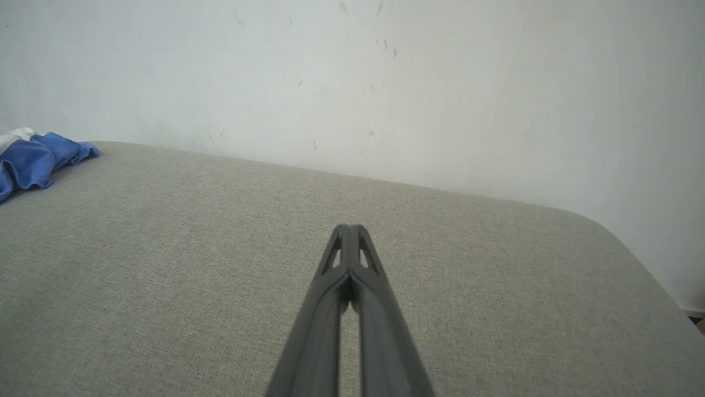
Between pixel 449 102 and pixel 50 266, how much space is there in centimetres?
59.8

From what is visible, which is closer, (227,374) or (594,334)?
(227,374)

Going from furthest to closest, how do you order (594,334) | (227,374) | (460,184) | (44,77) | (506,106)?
(44,77) > (460,184) > (506,106) > (594,334) > (227,374)

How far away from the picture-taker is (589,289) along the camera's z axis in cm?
29.9

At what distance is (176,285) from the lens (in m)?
0.26

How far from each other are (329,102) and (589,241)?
0.50 metres

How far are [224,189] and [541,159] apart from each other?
57.1 centimetres

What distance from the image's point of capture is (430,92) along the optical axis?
0.50 meters

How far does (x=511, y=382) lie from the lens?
20.8 centimetres

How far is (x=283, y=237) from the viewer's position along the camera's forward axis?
31.8 cm

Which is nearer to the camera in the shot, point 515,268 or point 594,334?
point 594,334

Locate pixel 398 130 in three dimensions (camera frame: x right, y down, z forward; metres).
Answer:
(0.100, -0.133, 0.553)

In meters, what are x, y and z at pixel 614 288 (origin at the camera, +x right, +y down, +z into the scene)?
(0.315, 0.109, 0.307)

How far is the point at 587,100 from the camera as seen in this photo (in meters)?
0.45

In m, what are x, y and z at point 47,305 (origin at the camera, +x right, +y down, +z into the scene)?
(-0.275, 0.099, 0.234)

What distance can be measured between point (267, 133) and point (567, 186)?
2.101 feet

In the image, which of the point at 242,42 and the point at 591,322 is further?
the point at 242,42

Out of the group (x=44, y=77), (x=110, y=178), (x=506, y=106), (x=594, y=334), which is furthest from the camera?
(x=44, y=77)

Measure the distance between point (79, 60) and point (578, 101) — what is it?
1.06 m

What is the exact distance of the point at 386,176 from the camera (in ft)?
2.01

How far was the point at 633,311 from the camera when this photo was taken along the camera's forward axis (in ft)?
0.92

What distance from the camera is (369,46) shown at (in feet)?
1.58

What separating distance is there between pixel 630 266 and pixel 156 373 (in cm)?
55.5
